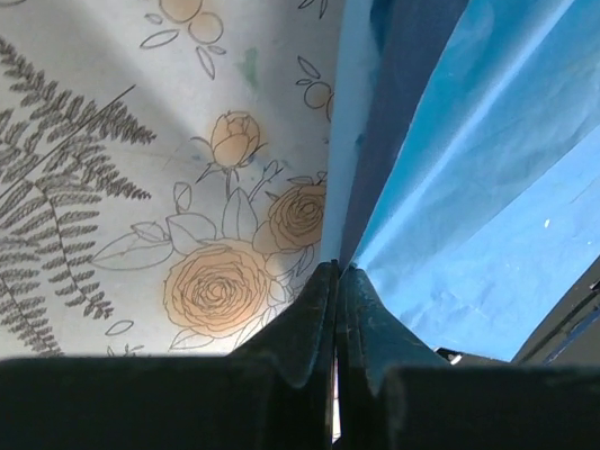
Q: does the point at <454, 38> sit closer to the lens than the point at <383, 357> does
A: no
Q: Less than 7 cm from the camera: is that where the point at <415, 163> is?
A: no
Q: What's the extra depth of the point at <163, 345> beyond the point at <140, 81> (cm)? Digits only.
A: 4.1
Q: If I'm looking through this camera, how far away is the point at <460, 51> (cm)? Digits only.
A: 12.6
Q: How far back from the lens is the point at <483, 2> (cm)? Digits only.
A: 12.2
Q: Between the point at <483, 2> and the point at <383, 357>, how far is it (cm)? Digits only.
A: 9.8
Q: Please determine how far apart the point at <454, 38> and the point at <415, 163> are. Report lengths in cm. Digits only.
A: 3.5
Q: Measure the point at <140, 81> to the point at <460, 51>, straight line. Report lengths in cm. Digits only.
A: 9.2
